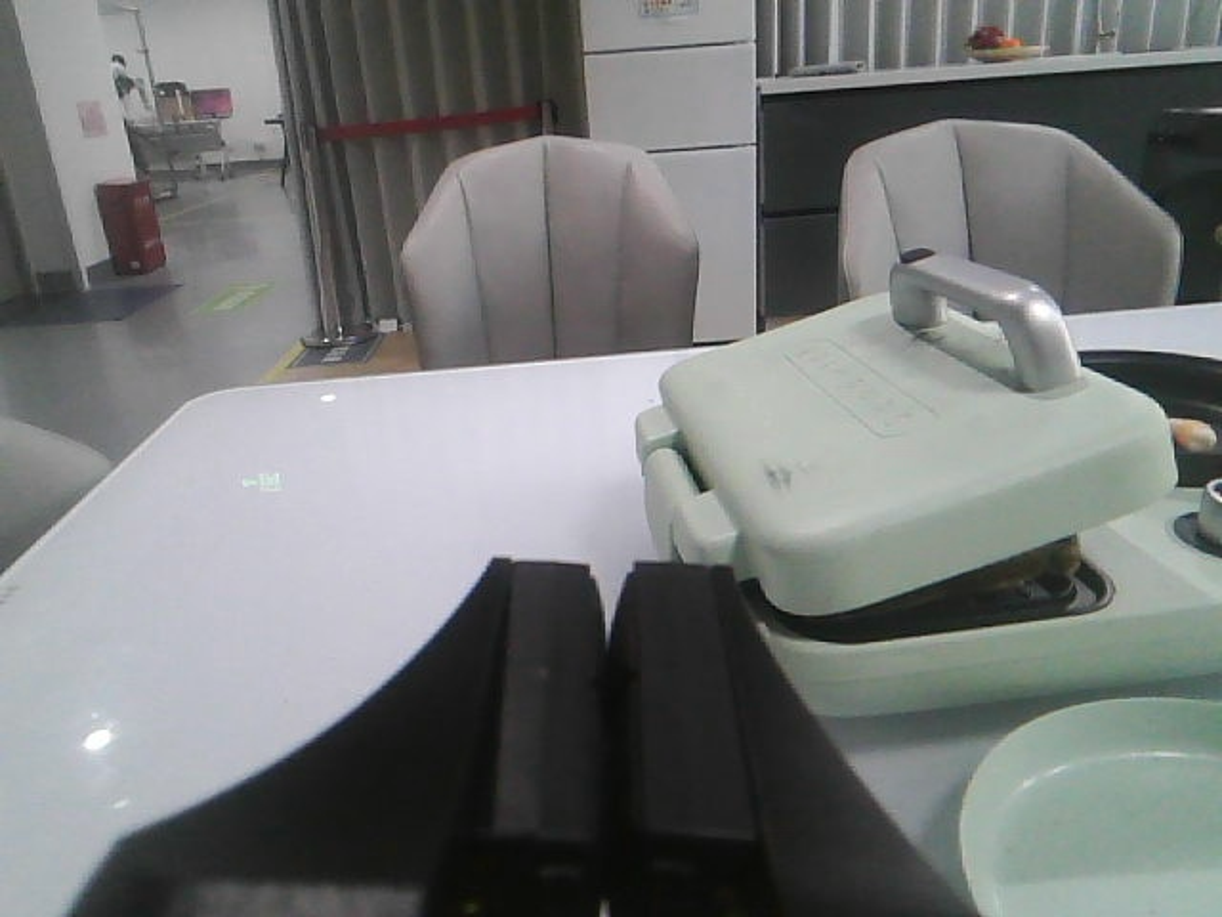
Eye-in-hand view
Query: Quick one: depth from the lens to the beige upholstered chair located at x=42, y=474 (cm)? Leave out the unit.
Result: 71.0
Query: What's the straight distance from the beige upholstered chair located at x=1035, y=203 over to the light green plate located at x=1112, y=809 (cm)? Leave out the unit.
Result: 121.5
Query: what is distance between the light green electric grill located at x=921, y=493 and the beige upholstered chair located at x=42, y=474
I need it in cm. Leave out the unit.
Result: 65.2
